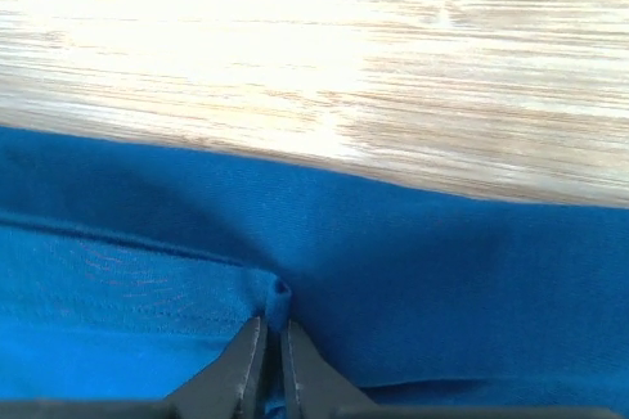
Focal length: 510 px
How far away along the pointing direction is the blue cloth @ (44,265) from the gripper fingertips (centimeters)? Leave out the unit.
4.0
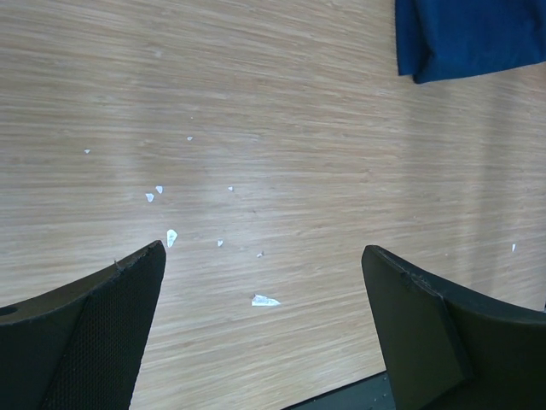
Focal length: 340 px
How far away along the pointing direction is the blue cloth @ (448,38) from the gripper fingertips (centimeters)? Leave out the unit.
33.5
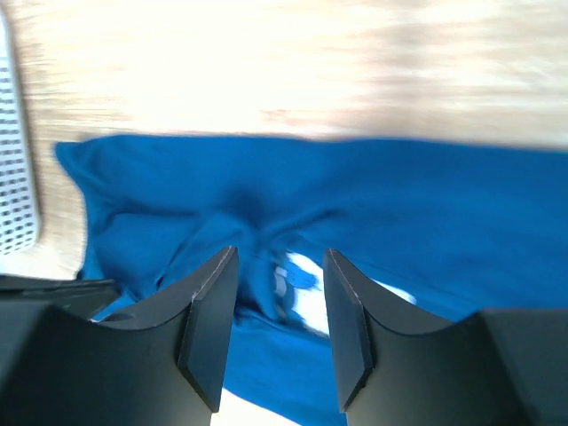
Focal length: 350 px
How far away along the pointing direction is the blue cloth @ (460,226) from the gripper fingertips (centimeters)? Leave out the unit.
3.5
